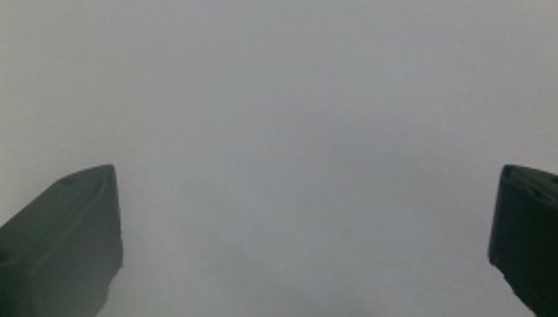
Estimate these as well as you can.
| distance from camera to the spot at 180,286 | 150 millimeters |
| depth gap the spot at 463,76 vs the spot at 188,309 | 69 millimeters |
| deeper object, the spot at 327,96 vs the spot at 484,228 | the spot at 327,96 |
